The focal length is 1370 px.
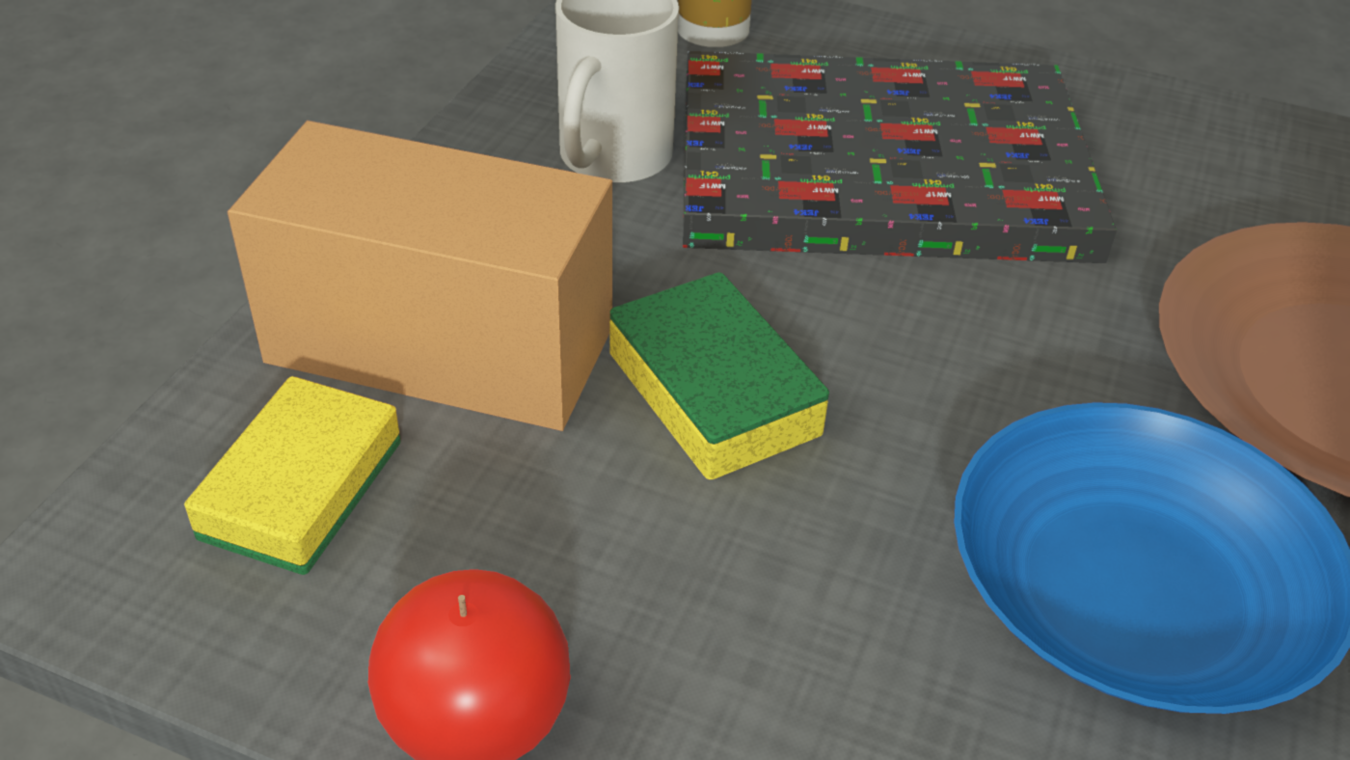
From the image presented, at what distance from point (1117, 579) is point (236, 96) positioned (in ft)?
6.003

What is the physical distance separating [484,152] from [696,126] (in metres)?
0.135

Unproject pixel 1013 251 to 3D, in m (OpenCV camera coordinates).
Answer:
(0.197, -0.075, 0.796)

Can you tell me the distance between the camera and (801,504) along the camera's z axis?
65.9 cm

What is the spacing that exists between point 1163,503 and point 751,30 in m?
0.485

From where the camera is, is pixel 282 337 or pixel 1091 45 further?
pixel 1091 45

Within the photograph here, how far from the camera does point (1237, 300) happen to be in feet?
2.518

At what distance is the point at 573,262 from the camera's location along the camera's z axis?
64.0 cm

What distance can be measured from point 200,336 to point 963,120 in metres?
1.180

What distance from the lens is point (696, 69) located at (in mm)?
894

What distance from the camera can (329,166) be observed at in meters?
0.677

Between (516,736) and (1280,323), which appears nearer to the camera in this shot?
(516,736)

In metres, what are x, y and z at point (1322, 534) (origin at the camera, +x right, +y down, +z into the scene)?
(0.291, 0.070, 0.616)

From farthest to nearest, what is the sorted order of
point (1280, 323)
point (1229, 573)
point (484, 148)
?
point (484, 148), point (1280, 323), point (1229, 573)

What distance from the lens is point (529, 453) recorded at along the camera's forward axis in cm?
67.7

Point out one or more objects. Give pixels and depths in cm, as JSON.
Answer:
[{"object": "bowl", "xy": [1155, 557], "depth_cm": 63.7}, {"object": "mug", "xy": [616, 86], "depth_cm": 79.8}]

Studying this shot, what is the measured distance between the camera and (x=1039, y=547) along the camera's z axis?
64.0 centimetres

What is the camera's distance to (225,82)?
85.26 inches
